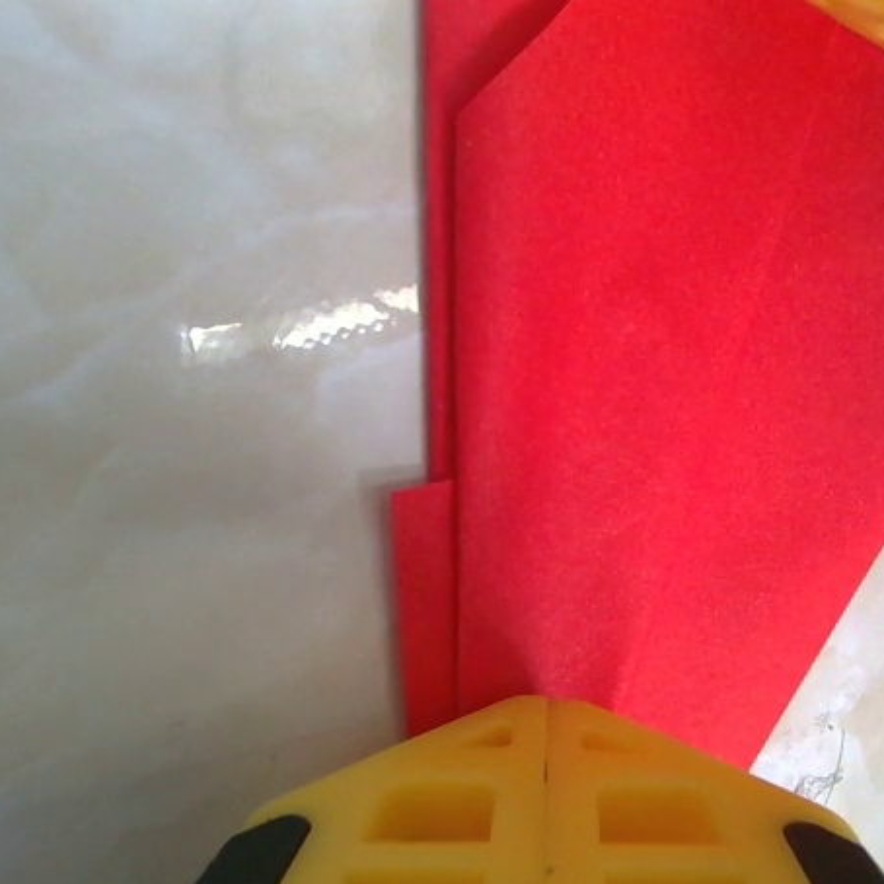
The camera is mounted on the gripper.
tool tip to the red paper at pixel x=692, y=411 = 0.045 metres
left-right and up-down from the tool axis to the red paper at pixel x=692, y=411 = right: 0.018 metres, up: 0.034 metres
